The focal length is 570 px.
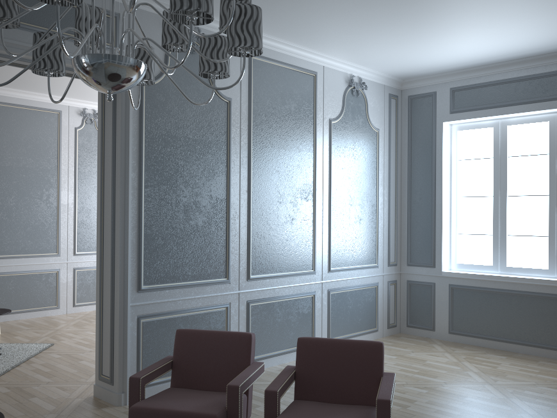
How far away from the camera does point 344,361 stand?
2876 millimetres

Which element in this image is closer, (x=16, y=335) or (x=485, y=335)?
(x=485, y=335)

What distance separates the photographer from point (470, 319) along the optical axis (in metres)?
5.62

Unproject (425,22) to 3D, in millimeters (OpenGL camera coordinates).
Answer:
(1114, 1417, -4302)

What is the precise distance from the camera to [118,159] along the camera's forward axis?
12.4 feet

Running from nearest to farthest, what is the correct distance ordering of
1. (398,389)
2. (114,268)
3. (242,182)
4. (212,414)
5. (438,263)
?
(212,414) → (114,268) → (398,389) → (242,182) → (438,263)

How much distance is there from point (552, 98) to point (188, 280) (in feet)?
11.8

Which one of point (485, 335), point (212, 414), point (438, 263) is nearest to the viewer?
point (212, 414)

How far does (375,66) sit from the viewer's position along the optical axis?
18.3ft

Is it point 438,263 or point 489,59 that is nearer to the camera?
point 489,59

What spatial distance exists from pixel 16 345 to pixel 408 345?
3.78 meters

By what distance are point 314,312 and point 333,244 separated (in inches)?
26.5

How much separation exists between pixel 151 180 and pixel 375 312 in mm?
2973

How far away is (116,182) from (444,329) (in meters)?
3.72

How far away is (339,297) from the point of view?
542 centimetres

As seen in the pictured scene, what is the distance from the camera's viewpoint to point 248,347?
304 centimetres

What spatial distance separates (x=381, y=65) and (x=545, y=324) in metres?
2.87

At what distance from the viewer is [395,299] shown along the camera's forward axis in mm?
6106

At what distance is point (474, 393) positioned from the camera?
406 cm

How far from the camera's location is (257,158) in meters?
4.65

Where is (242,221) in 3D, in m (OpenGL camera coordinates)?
(-0.29, -0.10, -4.52)

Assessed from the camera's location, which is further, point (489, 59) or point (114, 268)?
point (489, 59)

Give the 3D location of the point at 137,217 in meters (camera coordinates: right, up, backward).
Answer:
(-0.95, -0.06, -3.84)
